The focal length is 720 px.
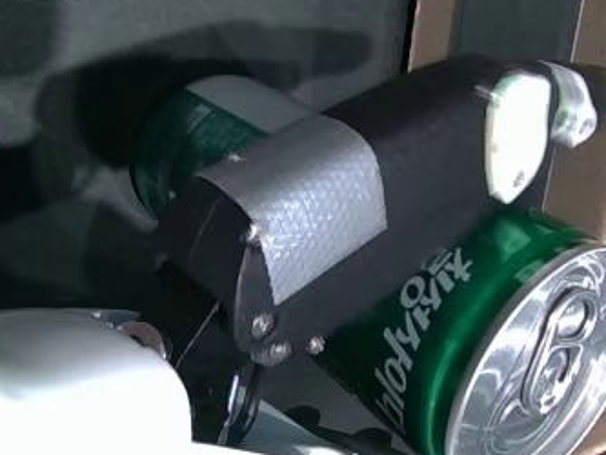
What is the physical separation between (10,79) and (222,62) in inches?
2.24

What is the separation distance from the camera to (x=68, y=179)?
19.8cm

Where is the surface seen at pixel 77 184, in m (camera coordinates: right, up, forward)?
(-0.061, 0.012, 0.200)

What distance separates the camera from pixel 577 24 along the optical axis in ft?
0.594

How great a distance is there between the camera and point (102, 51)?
0.189 metres

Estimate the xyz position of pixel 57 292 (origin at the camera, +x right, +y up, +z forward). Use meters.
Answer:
(-0.068, -0.018, 0.208)

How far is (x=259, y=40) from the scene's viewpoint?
211mm

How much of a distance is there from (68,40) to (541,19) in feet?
0.408

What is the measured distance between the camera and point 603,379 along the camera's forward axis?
0.463 feet

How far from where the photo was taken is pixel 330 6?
0.220 m

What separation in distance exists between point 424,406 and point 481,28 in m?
0.127

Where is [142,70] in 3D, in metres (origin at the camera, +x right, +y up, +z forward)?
(-0.043, 0.043, 0.196)

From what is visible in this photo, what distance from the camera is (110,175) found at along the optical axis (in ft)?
0.668

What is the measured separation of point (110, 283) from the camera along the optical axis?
21.6 centimetres

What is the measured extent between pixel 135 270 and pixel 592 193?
0.133 m

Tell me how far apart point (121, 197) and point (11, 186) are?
29mm

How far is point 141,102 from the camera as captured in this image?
200mm
